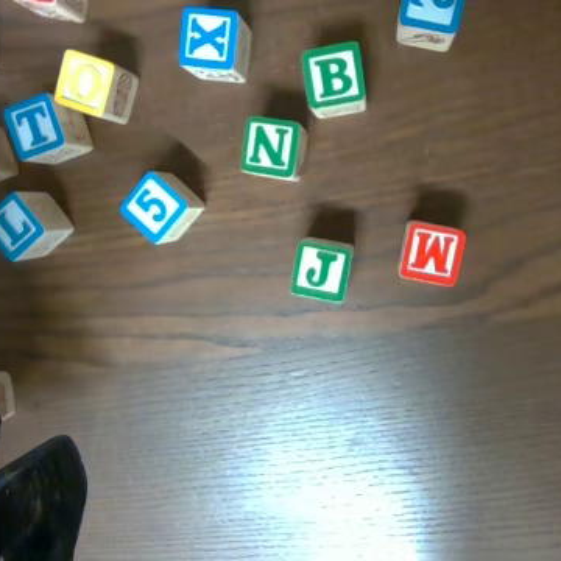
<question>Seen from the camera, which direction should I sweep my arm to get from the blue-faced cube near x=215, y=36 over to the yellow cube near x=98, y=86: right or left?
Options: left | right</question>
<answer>left</answer>
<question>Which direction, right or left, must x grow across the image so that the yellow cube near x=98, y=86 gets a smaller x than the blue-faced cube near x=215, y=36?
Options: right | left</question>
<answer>right</answer>
